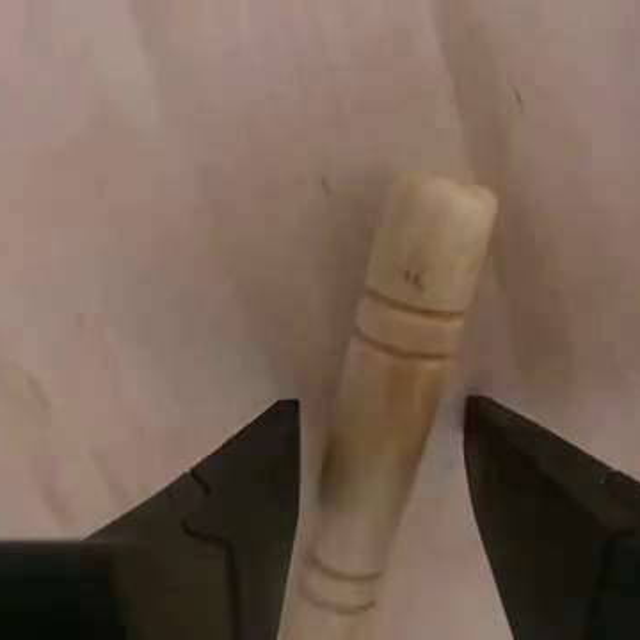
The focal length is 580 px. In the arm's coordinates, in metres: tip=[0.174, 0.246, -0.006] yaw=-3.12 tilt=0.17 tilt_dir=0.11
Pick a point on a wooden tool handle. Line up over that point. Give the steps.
Wooden tool handle: at (393, 374)
Going straight down, the gripper lands at: (386, 422)
Error right in the image ≈ 0.002 m
Error up in the image ≈ 0.017 m
Image right, in the arm's axes = (cos(yaw), sin(yaw)) = (cos(-3.12), sin(-3.12)) = (-1.000, -0.022)
Image up, in the arm's axes = (-sin(yaw), cos(yaw)) = (0.022, -1.000)
Move = error right × image right + error up × image up = 0.002 × (-1.000, -0.022) + 0.017 × (0.022, -1.000) = (-0.002, -0.017) m
New position = tip + move = (0.174, 0.246) + (-0.002, -0.017) = (0.172, 0.229) m
Distance to move = √((-0.002)² + (-0.017)²) = 0.017 m
Lined up before moving (within 0.02 m)? 0.017 < 0.02, so yes
